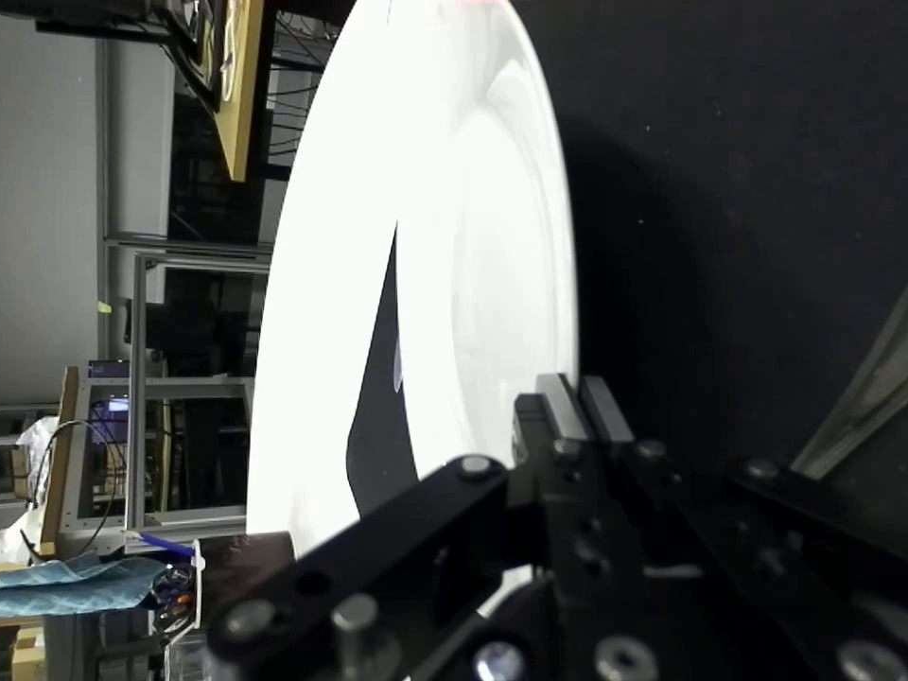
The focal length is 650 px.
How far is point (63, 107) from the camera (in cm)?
356.0
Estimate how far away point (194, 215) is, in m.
4.138
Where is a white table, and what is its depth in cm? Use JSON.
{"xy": [314, 332], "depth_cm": 64.3}
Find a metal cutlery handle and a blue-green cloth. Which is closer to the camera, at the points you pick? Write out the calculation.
Metal cutlery handle: at (897, 359), depth ≈ 14.5 cm
Blue-green cloth: at (10, 590), depth ≈ 141.6 cm
Compare the depths: 14.5 < 141.6
Closer: metal cutlery handle
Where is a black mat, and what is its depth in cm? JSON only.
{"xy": [796, 142], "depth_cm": 17.0}
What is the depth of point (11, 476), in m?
4.100
